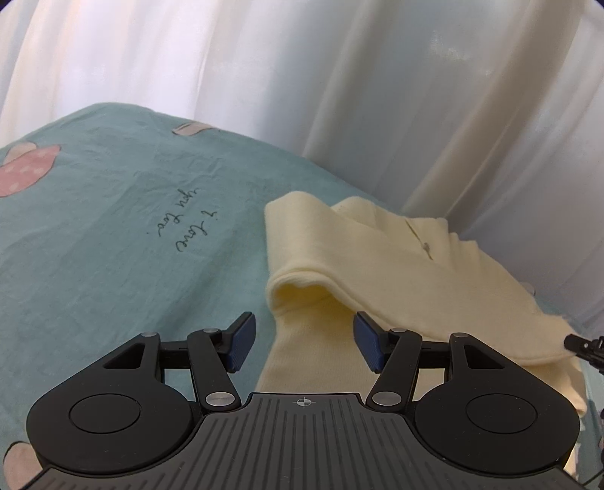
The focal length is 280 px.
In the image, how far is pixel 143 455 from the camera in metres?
0.038

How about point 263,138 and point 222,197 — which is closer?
point 222,197

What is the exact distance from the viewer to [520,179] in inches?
14.44

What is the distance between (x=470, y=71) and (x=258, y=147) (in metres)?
0.325

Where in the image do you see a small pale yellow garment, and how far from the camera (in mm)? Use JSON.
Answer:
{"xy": [378, 256], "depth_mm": 246}

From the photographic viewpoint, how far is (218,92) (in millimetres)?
387

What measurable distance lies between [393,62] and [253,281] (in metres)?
0.332

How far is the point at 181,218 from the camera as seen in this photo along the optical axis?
0.786 feet

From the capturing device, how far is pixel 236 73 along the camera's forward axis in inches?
14.36

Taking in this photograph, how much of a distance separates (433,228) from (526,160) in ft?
0.764

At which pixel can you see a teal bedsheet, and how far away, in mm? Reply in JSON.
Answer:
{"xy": [113, 245], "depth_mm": 191}

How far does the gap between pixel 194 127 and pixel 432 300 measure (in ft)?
1.285

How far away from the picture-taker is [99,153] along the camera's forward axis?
0.890 feet

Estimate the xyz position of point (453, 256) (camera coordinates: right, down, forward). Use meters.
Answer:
(0.191, 0.008, 0.327)

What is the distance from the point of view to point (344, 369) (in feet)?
0.595

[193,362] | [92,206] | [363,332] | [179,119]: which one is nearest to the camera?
[193,362]

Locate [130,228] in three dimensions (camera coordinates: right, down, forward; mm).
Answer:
(-147, -18, 209)

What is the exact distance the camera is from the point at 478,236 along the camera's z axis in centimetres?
45.6

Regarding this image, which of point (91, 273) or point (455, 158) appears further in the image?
point (455, 158)
